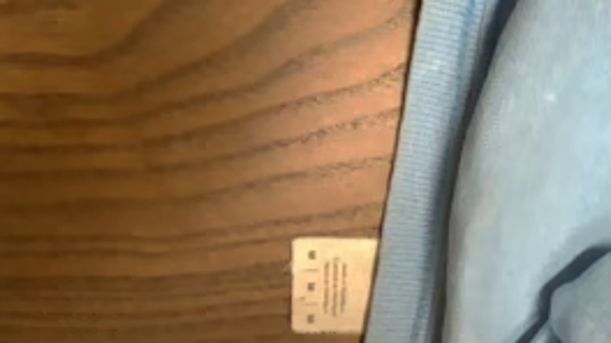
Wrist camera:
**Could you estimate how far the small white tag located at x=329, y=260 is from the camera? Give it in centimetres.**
approx. 20.4 centimetres

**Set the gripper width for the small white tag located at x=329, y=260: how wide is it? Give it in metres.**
approx. 0.021 metres

